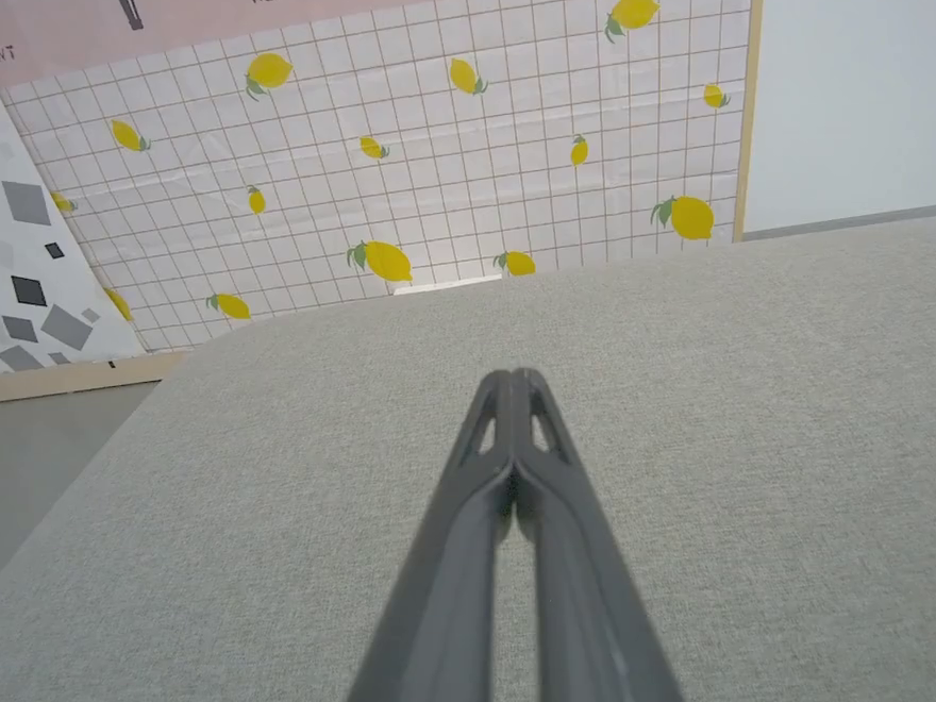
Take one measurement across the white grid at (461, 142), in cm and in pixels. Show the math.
Actual span ≈ 124.2 cm
Opposite edges: (69, 219), (743, 88)
Span in pixels = √((743 - 69)² + (219 - 88)²) = 687 px
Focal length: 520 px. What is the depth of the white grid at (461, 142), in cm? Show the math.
Distance from the camera = focal length · actual span / span in pixels = 520 · 124.2 / 687 = 94.0 cm
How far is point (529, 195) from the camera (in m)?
0.958
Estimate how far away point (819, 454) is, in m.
0.262
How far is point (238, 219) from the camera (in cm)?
97.1
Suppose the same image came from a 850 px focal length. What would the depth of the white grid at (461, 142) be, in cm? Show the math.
Distance from the camera = focal length · actual span / span in pixels = 850 · 124.2 / 687 = 153.7 cm
